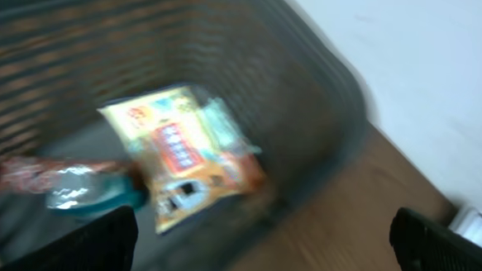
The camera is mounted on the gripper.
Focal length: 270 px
**Should the TCP slide left or right to align with the reddish packet @ (x=20, y=173)?**
Left.

**What distance along the pointing axis separates the jaws from the spot @ (x=221, y=116)?**
36.4 centimeters.

**What is the lateral distance, with direction, from the gripper tips to the spot @ (x=221, y=116)?**
7.3 centimeters to the left.

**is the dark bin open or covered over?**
The dark bin is open at the top.

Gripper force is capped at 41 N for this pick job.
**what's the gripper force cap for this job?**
The gripper force is capped at 41 N.

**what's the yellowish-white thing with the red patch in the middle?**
A printed snack-style packet

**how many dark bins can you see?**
Just one

